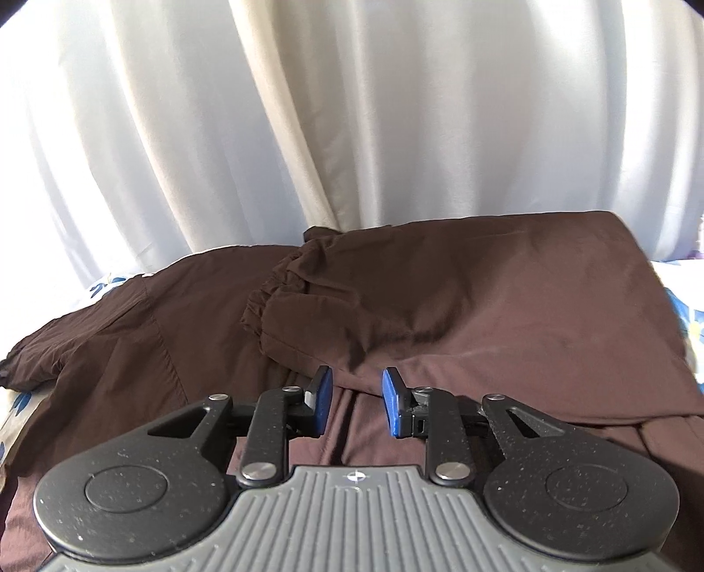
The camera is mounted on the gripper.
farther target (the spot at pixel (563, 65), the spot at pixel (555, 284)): the spot at pixel (563, 65)
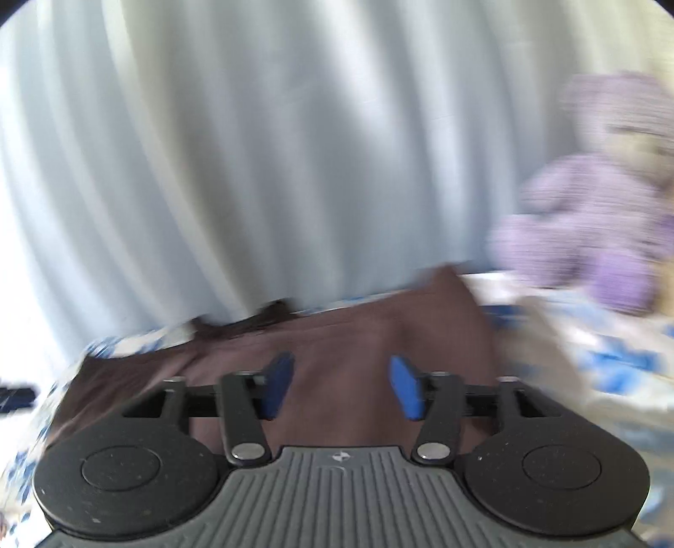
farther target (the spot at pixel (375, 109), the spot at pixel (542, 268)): the spot at pixel (375, 109)
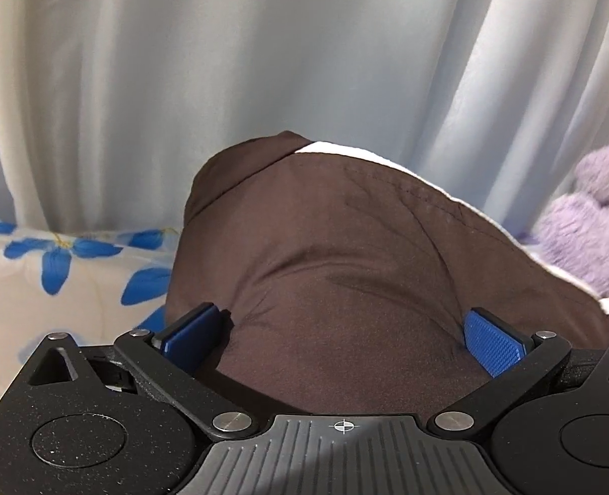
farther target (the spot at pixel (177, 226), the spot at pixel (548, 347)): the spot at pixel (177, 226)
